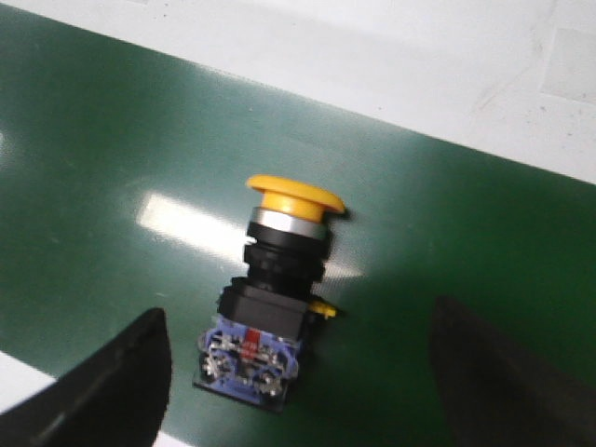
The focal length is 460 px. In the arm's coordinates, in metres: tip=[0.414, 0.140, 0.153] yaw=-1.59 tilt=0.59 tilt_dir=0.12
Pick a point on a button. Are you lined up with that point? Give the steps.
Button: pixel (270, 298)
Where the gripper would land: (324, 331)
Gap right in the picture ≈ -0.015 m
Gap up in the picture ≈ 0.012 m
Picture right, in the arm's axes = (cos(yaw), sin(yaw)) = (cos(-1.59), sin(-1.59)) = (-0.019, -1.000)
Picture up, in the arm's axes = (-sin(yaw), cos(yaw)) = (1.000, -0.019)
Move = gap right · picture right + gap up · picture up = -0.015 · (-0.019, -1.000) + 0.012 · (1.000, -0.019) = (0.012, 0.015) m
Goal = tip + move = (0.414, 0.140) + (0.012, 0.015) = (0.426, 0.155) m
Length of the move = √(0.012² + 0.015²) = 0.019 m
Lined up (within 0.02 m)? 0.019 < 0.02, so yes
